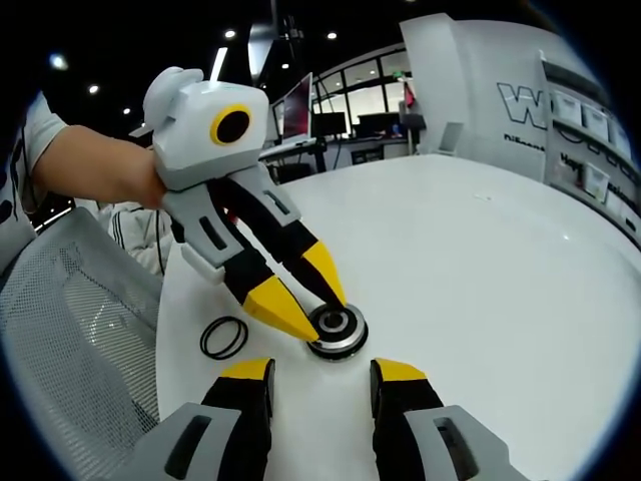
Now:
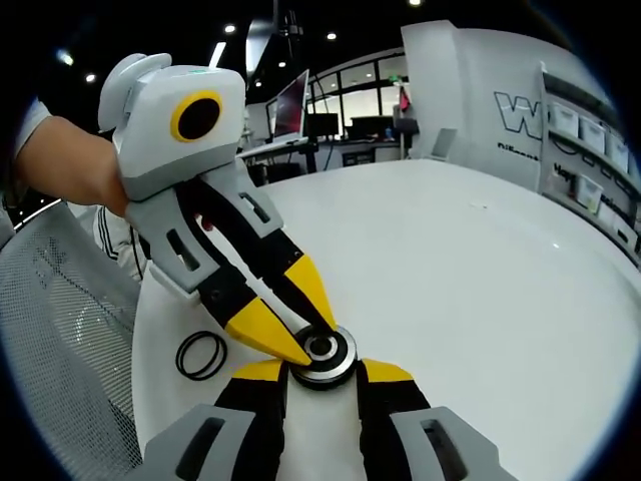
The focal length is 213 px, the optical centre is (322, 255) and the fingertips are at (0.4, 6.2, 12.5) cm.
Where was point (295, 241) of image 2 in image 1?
[311, 230]
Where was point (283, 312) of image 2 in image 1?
[298, 291]
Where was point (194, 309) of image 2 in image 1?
[218, 288]
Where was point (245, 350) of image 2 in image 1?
[264, 329]
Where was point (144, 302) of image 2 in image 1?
[167, 293]
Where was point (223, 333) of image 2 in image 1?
[244, 315]
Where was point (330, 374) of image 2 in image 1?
[341, 344]
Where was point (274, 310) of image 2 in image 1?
[290, 288]
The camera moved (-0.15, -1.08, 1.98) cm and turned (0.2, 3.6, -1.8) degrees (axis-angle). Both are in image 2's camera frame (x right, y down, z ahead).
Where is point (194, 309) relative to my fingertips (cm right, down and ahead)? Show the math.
Match in image 1: (218, 288)
Lens distortion: too large to triangulate
Depth by eye ≈ 17.6 cm
Right of the camera ≈ -12.5 cm
Down from the camera ≈ 5.2 cm
From the fingertips = (right, down, depth) − fingertips = (-12.5, 5.2, 17.6) − (0.4, 6.2, 12.5) = (-12.9, -1.0, 5.1) cm
Between the fingers? no
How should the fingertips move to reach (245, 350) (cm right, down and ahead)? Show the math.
Match in image 1: (264, 329)
Lens distortion: too large to triangulate
Depth by eye ≈ 13.8 cm
Right of the camera ≈ -5.6 cm
Down from the camera ≈ 7.0 cm
From the fingertips = (right, down, depth) − fingertips = (-5.6, 7.0, 13.8) − (0.4, 6.2, 12.5) = (-6.0, 0.8, 1.3) cm
Between the fingers? no
